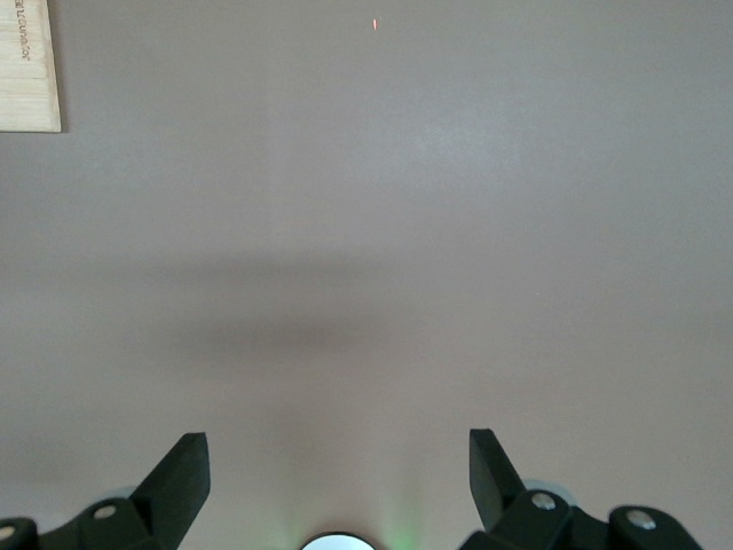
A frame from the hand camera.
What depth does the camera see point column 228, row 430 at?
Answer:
It's about 667 millimetres away.
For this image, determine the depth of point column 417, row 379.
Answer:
Around 646 millimetres.
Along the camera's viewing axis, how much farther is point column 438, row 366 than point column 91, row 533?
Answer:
It's 545 millimetres farther away.
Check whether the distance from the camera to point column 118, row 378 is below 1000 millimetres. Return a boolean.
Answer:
true
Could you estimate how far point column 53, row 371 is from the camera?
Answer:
Roughly 656 millimetres from the viewpoint.
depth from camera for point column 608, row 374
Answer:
It's 638 millimetres away.
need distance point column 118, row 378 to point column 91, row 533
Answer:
Around 647 millimetres.
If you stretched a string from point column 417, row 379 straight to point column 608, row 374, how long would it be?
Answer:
Best guess: 277 millimetres.
